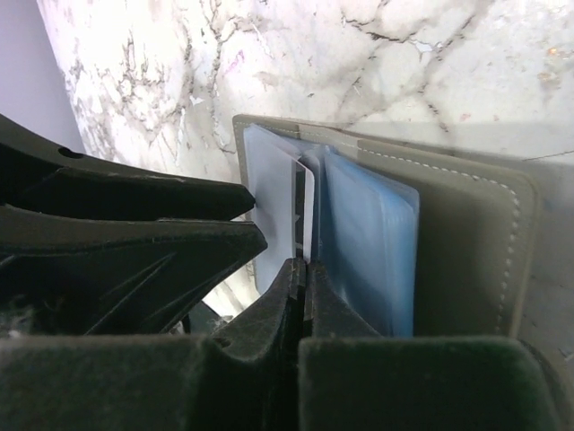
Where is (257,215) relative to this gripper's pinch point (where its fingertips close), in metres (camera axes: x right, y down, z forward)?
(-0.023, -0.020, 0.046)

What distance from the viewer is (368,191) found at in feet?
0.375

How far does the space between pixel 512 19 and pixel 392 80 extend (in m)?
0.038

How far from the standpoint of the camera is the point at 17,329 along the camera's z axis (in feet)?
0.454

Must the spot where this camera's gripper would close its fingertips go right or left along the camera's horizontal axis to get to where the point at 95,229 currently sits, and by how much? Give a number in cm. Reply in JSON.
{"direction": "left", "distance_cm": 7.5}

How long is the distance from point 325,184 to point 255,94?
7.2cm

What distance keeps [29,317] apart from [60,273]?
17 millimetres

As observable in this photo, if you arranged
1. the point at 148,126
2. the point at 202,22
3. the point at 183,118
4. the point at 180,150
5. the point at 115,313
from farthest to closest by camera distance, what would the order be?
the point at 148,126 → the point at 180,150 → the point at 183,118 → the point at 202,22 → the point at 115,313

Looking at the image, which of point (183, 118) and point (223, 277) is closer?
point (223, 277)

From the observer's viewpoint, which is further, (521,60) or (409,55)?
(409,55)

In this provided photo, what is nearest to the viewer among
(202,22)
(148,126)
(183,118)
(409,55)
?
(409,55)

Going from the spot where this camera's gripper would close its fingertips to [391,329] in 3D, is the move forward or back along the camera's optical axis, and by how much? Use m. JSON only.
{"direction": "back", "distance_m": 0.039}

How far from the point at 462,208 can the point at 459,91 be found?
0.103ft

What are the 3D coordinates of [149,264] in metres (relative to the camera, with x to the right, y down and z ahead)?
(-0.052, 0.019, 0.154)

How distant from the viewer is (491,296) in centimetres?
10.2

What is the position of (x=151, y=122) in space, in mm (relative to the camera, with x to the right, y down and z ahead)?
(-108, -75, 324)

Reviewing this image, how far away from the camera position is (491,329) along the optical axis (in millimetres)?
105

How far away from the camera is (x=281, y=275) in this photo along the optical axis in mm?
122

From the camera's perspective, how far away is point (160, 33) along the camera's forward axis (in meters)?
0.253

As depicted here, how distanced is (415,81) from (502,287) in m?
0.063

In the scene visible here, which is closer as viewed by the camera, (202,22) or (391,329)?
(391,329)

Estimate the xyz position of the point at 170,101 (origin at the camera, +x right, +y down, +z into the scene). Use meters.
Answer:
(-0.079, -0.078, 0.274)

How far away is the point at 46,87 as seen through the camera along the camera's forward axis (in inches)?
25.15

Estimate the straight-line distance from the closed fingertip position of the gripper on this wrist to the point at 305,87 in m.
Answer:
0.070

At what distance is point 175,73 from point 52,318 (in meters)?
0.166

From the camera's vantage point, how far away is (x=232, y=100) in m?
0.202

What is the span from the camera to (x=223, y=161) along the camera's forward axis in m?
0.233
